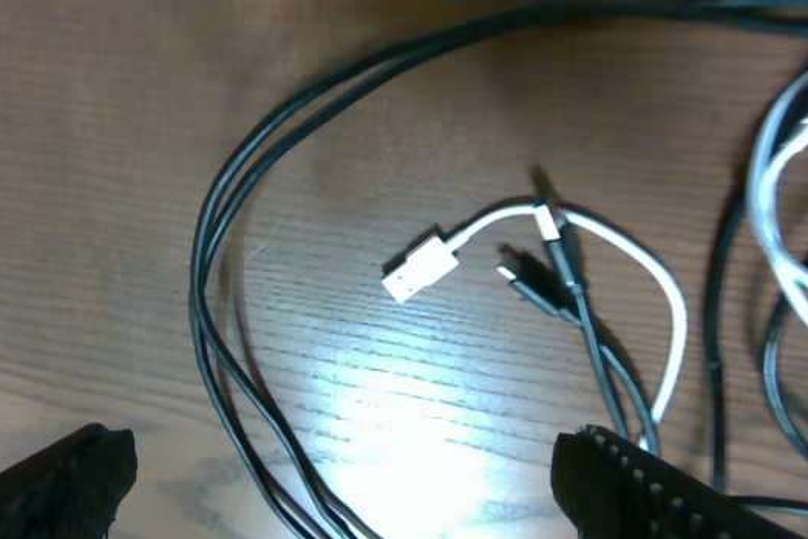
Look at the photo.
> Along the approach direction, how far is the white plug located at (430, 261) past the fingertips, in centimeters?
9.8 centimeters along the approach axis.
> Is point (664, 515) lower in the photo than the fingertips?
Yes.
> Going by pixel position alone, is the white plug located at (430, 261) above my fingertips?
Yes.
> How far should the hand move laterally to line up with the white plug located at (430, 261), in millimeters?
Approximately 31 millimeters right.
